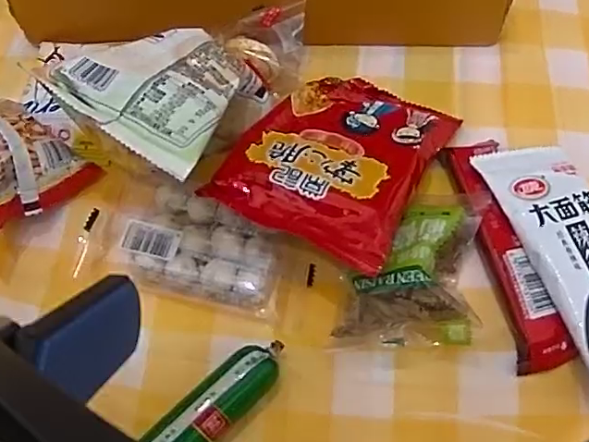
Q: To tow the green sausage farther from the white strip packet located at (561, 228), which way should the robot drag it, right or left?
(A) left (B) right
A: (A)
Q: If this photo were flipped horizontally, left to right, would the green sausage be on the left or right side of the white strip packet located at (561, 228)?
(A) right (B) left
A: (A)
